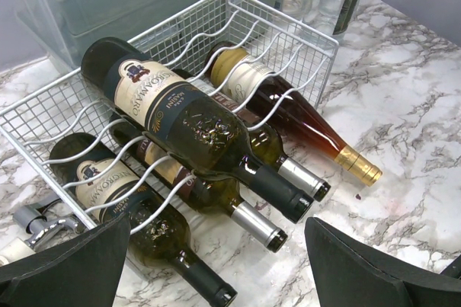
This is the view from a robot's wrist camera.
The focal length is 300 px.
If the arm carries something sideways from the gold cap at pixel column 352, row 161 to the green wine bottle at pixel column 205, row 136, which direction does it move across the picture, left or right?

Left.

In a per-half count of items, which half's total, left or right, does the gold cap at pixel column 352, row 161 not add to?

Left.

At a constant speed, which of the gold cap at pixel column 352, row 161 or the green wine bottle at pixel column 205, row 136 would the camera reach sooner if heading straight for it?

The green wine bottle.

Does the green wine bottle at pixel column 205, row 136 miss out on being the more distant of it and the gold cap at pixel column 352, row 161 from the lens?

Yes.

